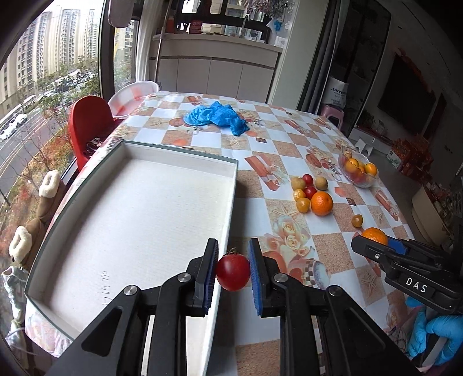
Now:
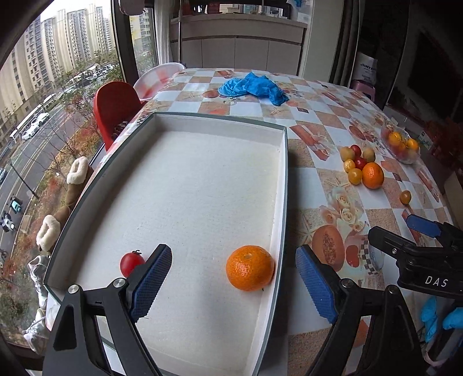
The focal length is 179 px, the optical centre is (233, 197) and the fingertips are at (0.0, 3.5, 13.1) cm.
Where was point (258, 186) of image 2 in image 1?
[208, 216]
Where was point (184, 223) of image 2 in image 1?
[143, 247]
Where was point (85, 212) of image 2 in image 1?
[59, 233]
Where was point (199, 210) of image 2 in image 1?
[156, 236]
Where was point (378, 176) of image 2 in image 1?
[326, 204]
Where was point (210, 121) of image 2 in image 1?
[170, 152]
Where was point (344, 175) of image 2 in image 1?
[293, 204]
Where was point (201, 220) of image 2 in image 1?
[157, 245]
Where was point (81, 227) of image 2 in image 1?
[56, 246]
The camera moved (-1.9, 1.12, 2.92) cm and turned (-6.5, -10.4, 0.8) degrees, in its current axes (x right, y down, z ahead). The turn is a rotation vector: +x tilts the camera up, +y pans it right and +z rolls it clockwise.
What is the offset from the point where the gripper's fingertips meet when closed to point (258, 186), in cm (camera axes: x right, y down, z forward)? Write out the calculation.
In image 1: (208, 216)
Lens distortion: small
Without the rotation = (208, 216) rotated by (6.5, 10.4, -0.8) degrees = (241, 196)
Disparity in x = 241 − 258 = -17 px
Pixels from centre = 241 − 233 = 8 px
Depth = (focal length × move right − pixels from centre × move ahead) / disparity = (179 × (-1.9) − 8 × 2.92) / (-17) = (-340.1 − 23.36) / (-17) = -363.46 / (-17) = 21.4 cm
Right of the camera = (x − centre x) × depth / focal length = (258 − 233) × 21.4 / 179 = 3.0 cm
Down from the camera = (y − centre y) × depth / focal length = (186 − 197) × 21.4 / 179 = -1.3 cm
Offset = (right, down, depth) − fingertips = (3.0, -1.3, 21.4) − (0.0, 3.5, 13.1) = (3.0, -4.8, 8.3) cm
Between the fingers? no
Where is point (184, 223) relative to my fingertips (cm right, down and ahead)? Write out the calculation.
In image 1: (143, 247)
Lens distortion: too large to triangulate
Depth ≈ 17.3 cm
Right of the camera ≈ -4.9 cm
Down from the camera ≈ 2.6 cm
Offset = (right, down, depth) − fingertips = (-4.9, 2.6, 17.3) − (0.0, 3.5, 13.1) = (-4.9, -0.9, 4.2) cm
Between the fingers? no
